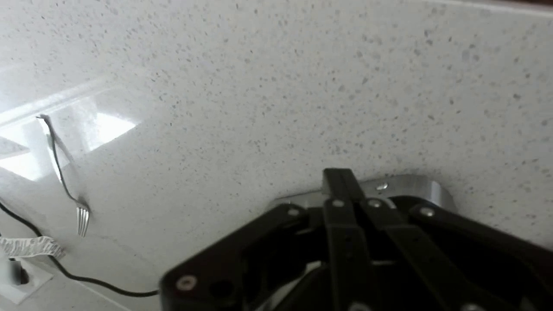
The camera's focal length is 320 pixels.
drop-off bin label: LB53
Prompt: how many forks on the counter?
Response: There is one fork.

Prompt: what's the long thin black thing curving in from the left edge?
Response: a black cable

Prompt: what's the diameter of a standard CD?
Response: 12 cm

Prompt: does the camera sit more than 22 centimetres from the surface at (x=2, y=67)
Return a boolean.
Response: true

Prompt: Can you see whether the surface at (x=55, y=223) or the fork at (x=53, y=150) is farther from the camera?
Response: the surface at (x=55, y=223)

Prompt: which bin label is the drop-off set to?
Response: The drop-off bin label is LB53.

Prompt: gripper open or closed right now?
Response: It looks closed, with the fingers together.

